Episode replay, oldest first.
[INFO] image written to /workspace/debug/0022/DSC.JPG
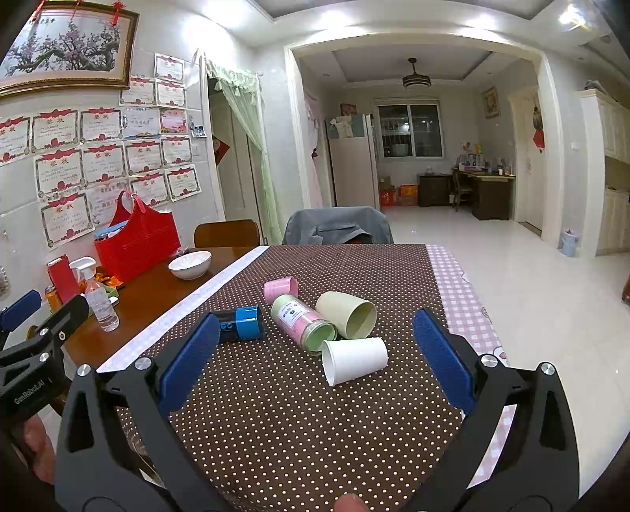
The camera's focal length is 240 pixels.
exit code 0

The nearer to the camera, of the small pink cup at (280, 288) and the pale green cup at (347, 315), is the pale green cup.
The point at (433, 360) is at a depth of nine centimetres.
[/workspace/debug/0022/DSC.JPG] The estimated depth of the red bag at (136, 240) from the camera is eighty-four centimetres.
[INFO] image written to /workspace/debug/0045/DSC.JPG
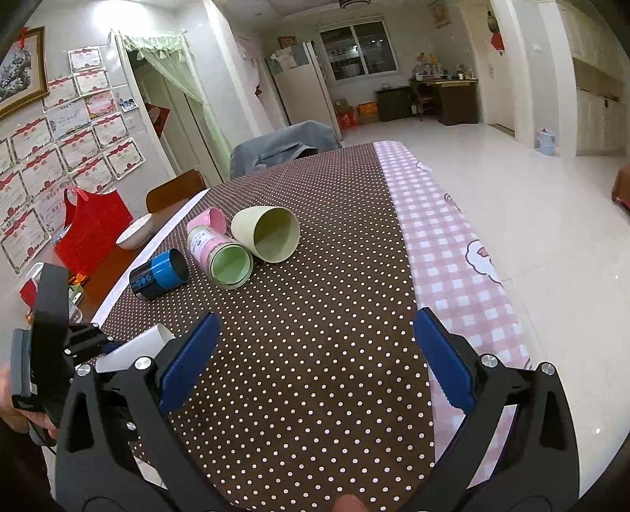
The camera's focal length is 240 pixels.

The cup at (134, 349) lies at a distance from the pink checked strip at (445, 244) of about thirty-six centimetres.
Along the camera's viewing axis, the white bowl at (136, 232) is sixty-two centimetres out.
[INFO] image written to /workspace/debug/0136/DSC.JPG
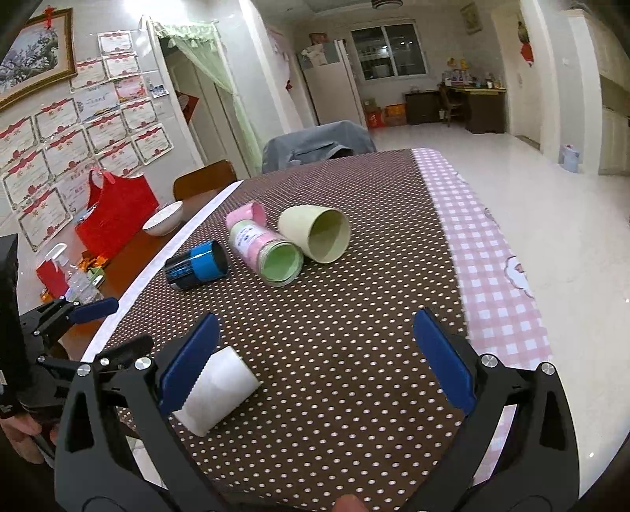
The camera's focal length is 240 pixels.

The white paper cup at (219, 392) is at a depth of nineteen centimetres.
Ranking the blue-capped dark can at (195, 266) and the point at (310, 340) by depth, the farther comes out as the blue-capped dark can at (195, 266).
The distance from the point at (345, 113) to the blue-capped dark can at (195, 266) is three hundred seventy centimetres.
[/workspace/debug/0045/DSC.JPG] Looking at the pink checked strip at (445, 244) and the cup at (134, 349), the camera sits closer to the cup.
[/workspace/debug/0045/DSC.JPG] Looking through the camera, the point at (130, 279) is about thirty-four centimetres away.
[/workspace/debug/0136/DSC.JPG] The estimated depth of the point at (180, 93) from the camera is one hundred eighty-four centimetres.
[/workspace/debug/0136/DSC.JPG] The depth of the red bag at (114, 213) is seventy-six centimetres.
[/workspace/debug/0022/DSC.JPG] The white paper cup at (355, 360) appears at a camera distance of thirty-one centimetres.
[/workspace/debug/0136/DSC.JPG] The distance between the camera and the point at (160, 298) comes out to forty centimetres.
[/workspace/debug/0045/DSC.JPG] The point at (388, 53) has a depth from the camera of three hundred fifty-one centimetres.
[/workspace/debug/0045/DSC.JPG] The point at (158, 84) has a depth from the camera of one hundred sixty-six centimetres.
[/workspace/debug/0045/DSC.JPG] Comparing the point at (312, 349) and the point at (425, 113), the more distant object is the point at (425, 113).
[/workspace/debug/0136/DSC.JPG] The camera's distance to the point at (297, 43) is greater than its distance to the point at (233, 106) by eighty-eight centimetres.
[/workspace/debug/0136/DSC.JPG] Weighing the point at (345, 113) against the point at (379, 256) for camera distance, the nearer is the point at (379, 256).
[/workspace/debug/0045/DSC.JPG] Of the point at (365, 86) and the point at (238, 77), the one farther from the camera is the point at (365, 86).
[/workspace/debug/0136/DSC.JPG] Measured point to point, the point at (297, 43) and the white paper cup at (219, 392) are four hundred thirty-nine centimetres apart.
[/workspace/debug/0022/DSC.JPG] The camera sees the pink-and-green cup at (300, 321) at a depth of forty centimetres.
